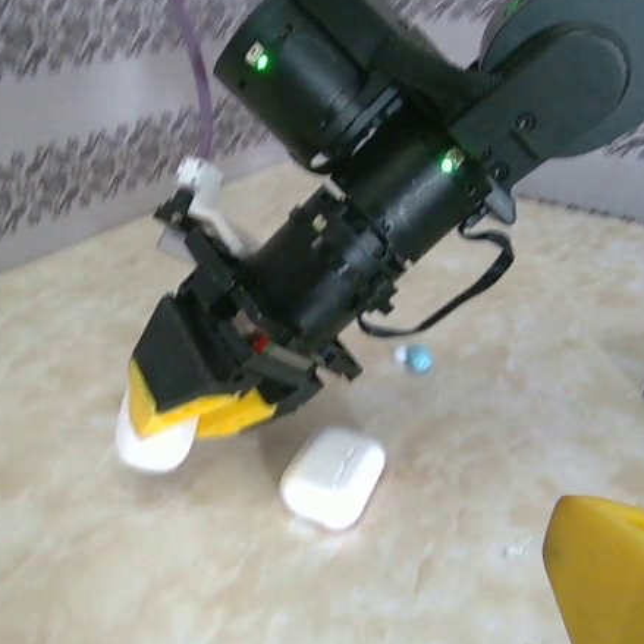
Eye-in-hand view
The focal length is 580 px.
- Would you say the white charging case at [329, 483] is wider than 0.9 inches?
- yes
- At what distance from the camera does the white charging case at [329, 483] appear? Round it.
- 11 inches
